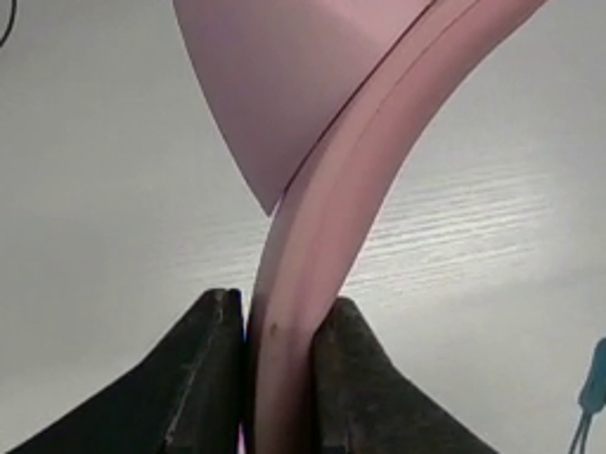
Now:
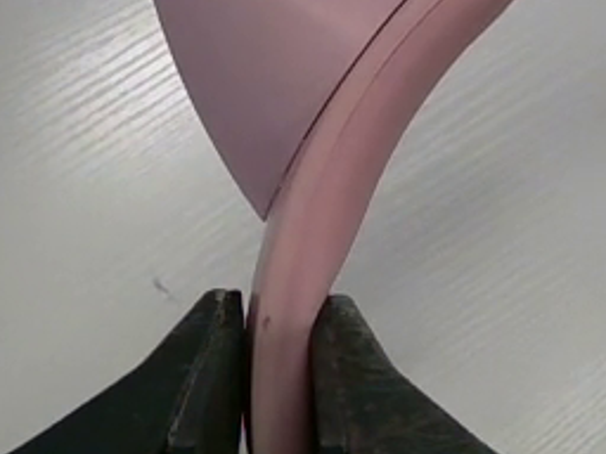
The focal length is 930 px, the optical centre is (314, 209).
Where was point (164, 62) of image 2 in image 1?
hidden
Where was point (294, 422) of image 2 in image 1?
moved
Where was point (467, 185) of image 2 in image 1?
out of view
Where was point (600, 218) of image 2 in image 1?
out of view
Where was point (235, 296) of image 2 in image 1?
on the gripper
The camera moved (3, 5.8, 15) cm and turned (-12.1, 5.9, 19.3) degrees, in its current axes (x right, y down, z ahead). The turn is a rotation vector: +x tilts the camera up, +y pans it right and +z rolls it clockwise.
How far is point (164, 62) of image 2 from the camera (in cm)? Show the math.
Same point in image 1: hidden, so can't triangulate
Depth ≈ 36.2 cm
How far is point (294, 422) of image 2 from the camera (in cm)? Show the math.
Same point in image 1: it moved, so can't triangulate
Depth ≈ 12.5 cm
